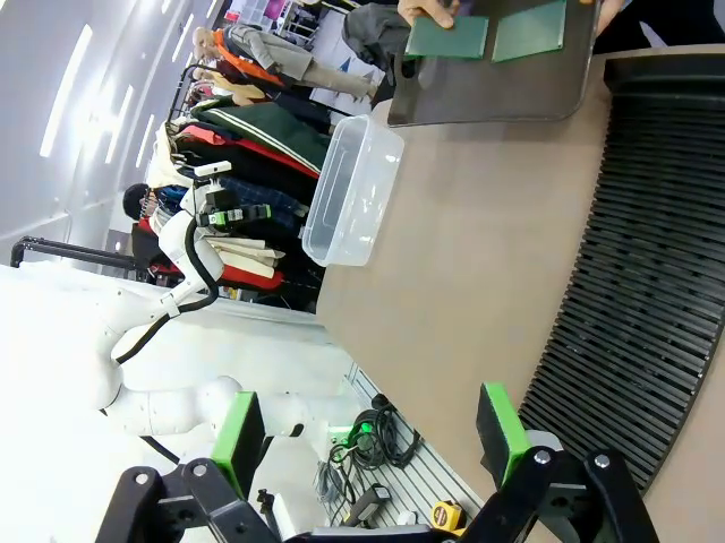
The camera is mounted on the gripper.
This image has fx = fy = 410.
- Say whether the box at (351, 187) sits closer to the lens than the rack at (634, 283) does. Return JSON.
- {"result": false}
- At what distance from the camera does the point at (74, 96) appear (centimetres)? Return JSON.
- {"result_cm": 265.4}
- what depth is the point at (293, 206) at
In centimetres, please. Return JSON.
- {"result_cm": 198.7}
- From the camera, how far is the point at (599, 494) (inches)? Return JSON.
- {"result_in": 3.0}
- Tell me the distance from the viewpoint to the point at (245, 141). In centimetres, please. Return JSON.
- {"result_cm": 181.1}
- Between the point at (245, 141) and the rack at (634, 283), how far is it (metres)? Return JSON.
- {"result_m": 1.815}
